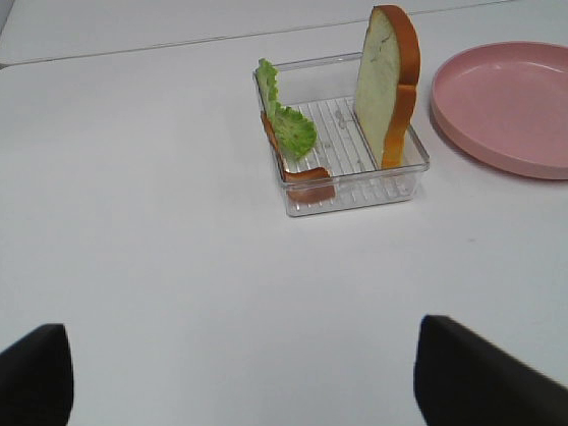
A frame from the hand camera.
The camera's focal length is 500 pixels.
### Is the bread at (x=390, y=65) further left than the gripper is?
No.

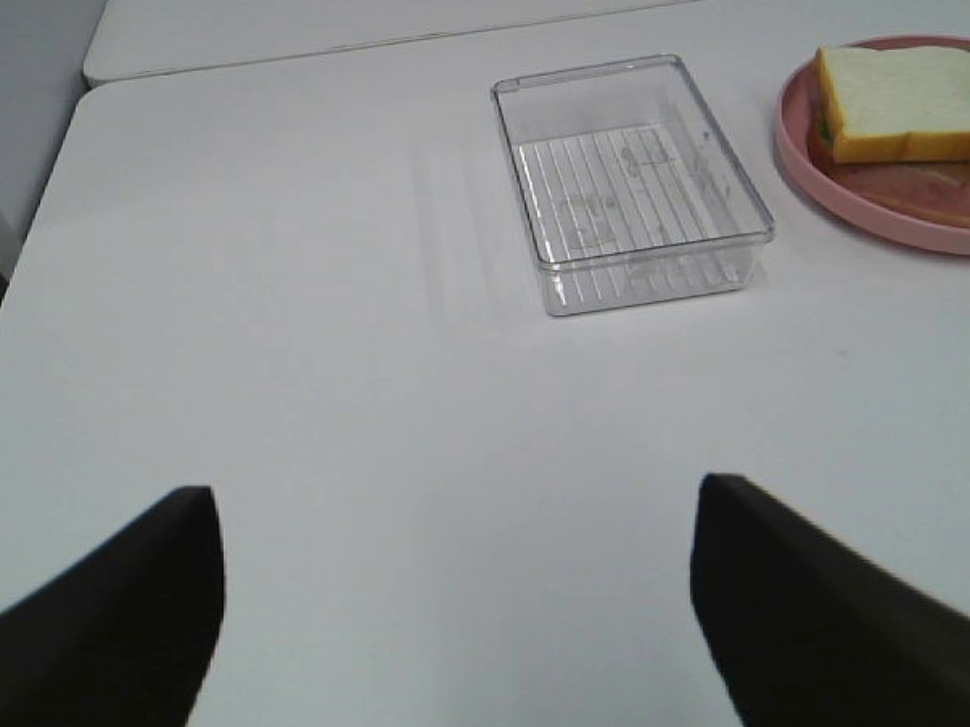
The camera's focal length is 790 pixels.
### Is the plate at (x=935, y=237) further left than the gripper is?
No.

